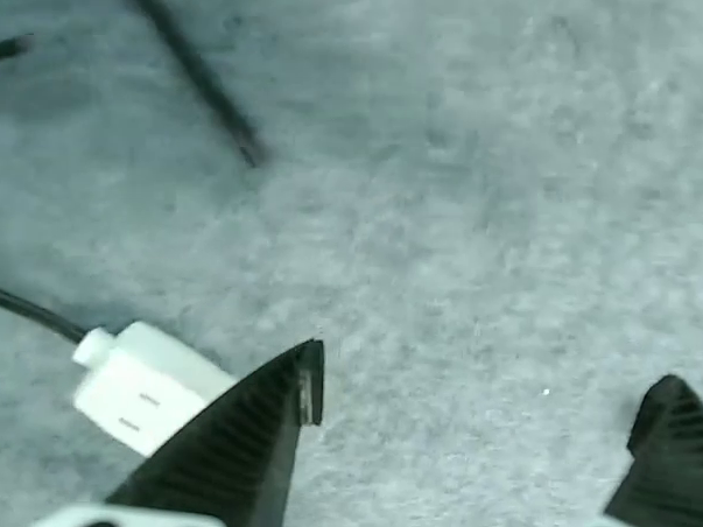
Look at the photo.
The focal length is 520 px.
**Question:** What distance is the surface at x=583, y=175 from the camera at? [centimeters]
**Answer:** 14.0 cm.

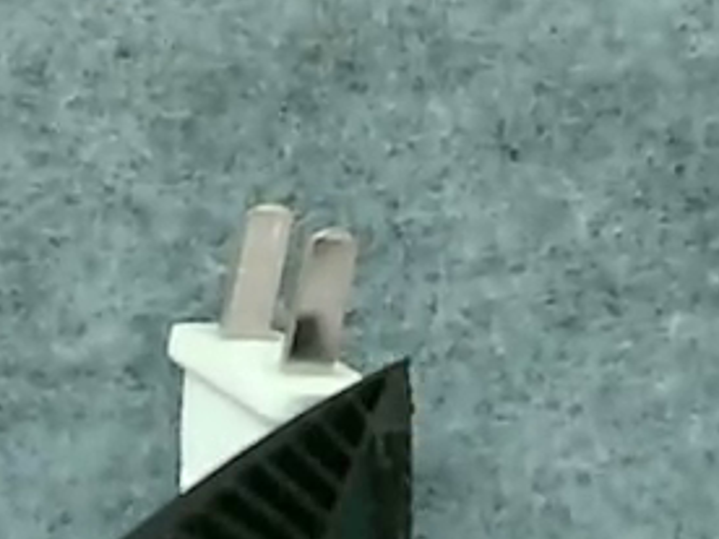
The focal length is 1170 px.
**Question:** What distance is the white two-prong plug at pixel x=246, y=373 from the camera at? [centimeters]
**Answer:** 12.4 cm.

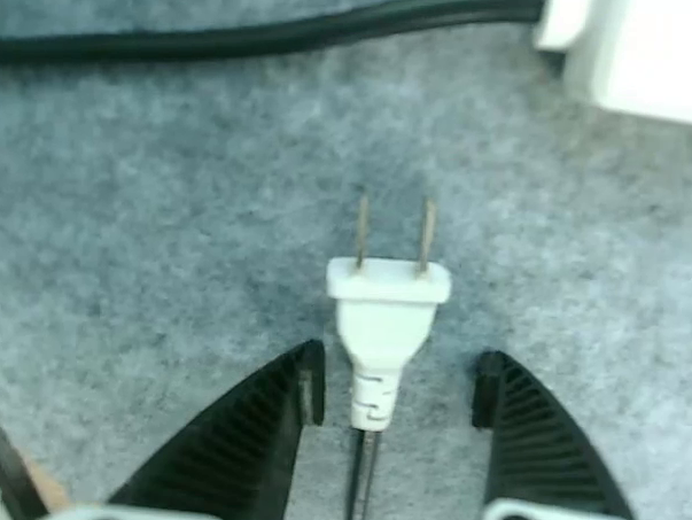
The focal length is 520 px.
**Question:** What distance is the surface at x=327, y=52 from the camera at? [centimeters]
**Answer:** 8.0 cm.

